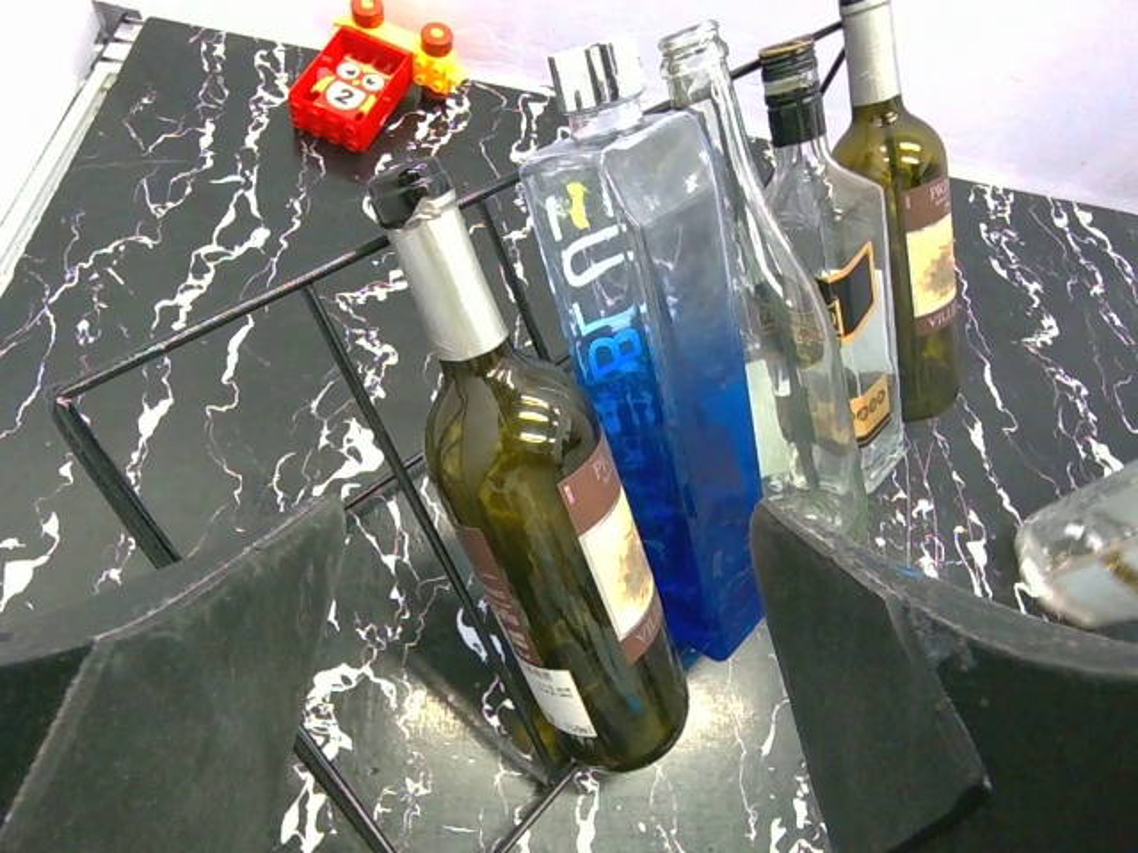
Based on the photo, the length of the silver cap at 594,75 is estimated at 32 millimetres.
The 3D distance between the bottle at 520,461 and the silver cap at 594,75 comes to 145 millimetres.
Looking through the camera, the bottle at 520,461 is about 261 millimetres away.
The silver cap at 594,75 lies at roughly 255 millimetres from the camera.
